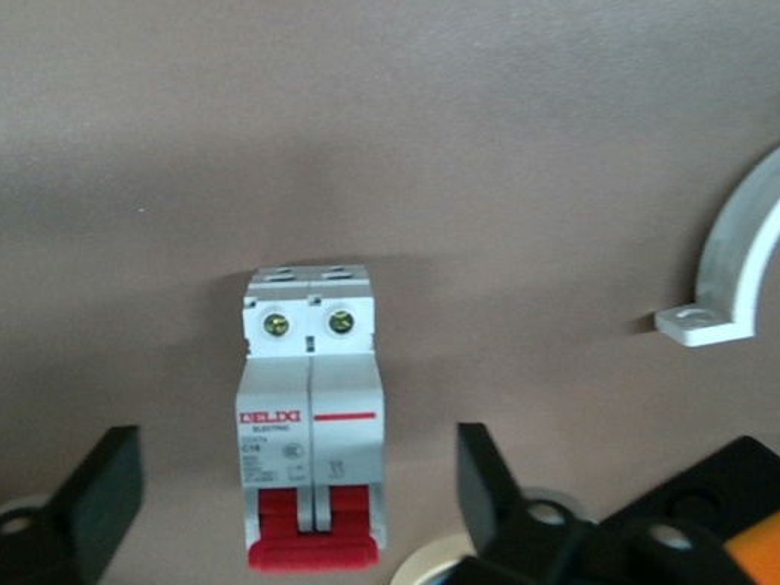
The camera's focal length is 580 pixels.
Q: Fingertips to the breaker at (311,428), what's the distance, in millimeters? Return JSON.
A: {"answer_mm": 21}
